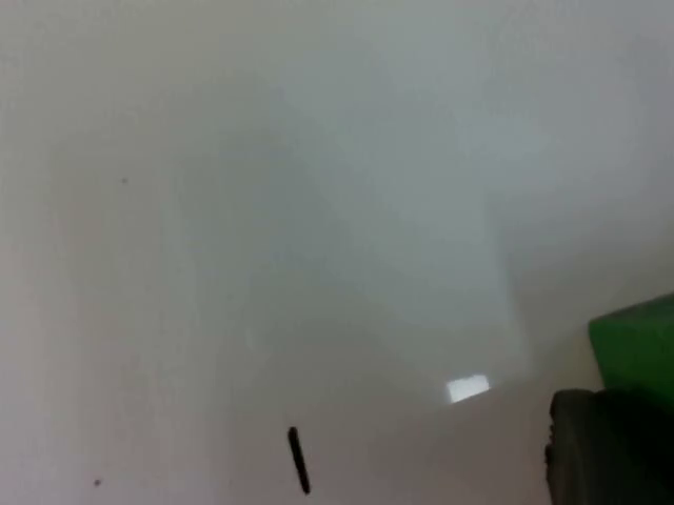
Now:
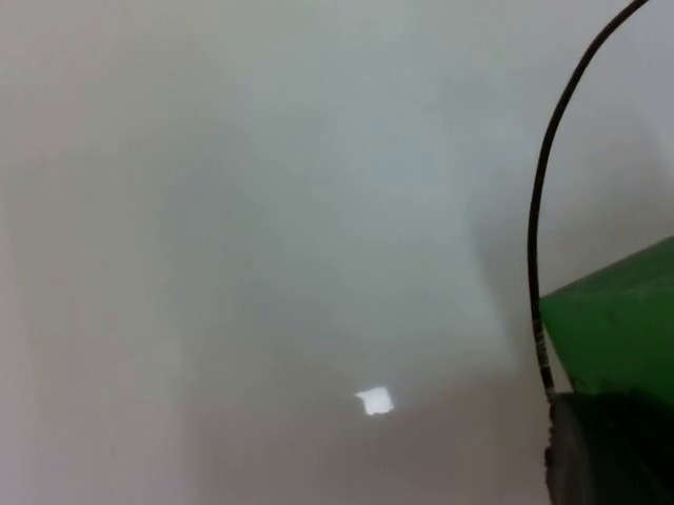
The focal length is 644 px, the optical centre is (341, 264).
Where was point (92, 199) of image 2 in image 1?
[447, 212]
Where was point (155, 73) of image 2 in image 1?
[496, 83]
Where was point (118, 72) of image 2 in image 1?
[462, 85]
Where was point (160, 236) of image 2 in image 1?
[512, 245]
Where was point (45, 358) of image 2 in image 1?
[420, 366]
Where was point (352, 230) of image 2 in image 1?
out of view
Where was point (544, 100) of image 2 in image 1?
out of view
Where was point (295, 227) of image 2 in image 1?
[639, 232]
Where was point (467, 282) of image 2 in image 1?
out of view
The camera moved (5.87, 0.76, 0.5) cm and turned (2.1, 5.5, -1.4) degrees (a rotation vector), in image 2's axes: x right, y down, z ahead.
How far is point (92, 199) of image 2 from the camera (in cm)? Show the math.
In image 1: (447, 212)
Lens distortion: small
With the camera's turn undone = (447, 212) rotated by (-2.1, -5.5, 1.4) degrees = (385, 238)
Shift in x = 385 - 92 = 293 px
Pixels from centre = 385 - 341 = 44 px
Depth = (focal length × move right - pixels from centre × move ahead) / shift = (644 × 5.87 - 44 × 0.5) / 293 = (3780.28 - 22) / 293 = 3758.28 / 293 = 12.8 cm
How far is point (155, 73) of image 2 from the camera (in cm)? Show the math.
In image 1: (496, 83)
Lens distortion: small
With the camera's turn undone = (496, 83) rotated by (-2.1, -5.5, 1.4) degrees = (435, 114)
Shift in x = 435 - 155 = 280 px
Pixels from centre = 435 - 341 = 94 px
Depth = (focal length × move right - pixels from centre × move ahead) / shift = (644 × 5.87 - 94 × 0.5) / 280 = (3780.28 - 47) / 280 = 3733.28 / 280 = 13.3 cm
